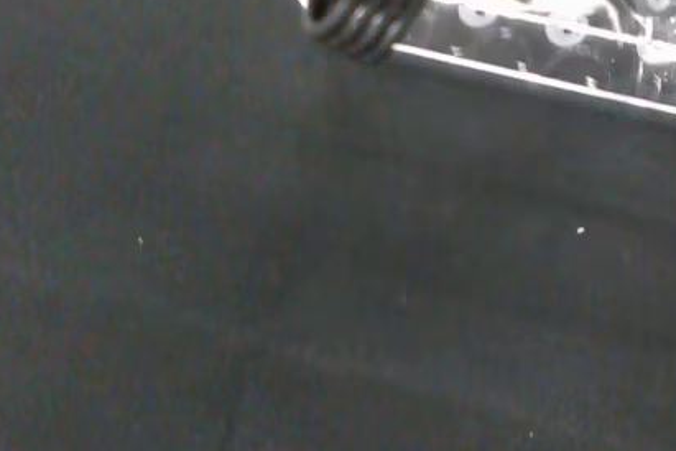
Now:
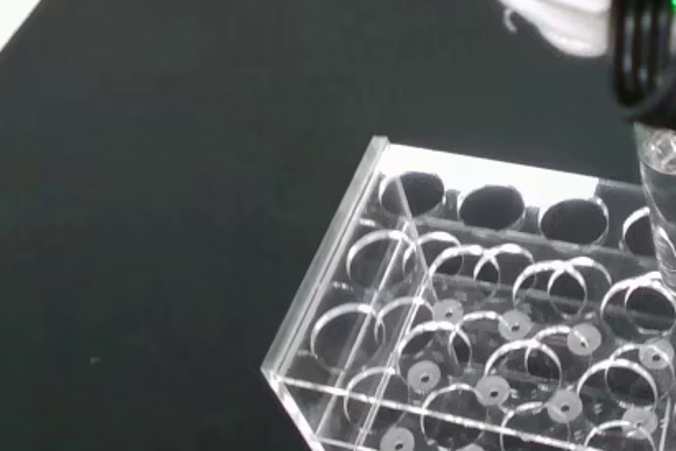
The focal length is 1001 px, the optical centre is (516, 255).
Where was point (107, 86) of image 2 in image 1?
out of view
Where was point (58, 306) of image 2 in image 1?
out of view
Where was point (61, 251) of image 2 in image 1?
out of view
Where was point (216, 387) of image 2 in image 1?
out of view
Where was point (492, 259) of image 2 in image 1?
out of view
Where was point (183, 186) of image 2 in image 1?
out of view
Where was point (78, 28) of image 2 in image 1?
out of view
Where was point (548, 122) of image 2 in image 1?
out of view
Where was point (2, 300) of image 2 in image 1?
out of view
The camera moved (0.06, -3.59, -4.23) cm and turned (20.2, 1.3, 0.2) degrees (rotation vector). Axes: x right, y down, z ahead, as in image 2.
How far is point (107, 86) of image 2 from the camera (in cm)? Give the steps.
Same point in image 1: out of view, so can't triangulate
Depth ~ 43.1 cm
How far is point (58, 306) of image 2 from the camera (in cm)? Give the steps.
Same point in image 1: out of view, so can't triangulate
Depth ~ 36.6 cm
